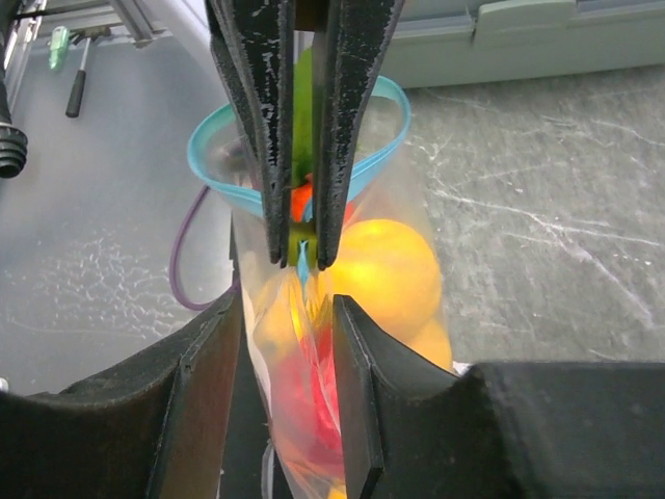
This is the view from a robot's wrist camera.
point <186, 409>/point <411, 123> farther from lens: point <411, 123>
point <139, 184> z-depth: 23.1 inches
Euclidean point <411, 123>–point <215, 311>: 20.0 inches
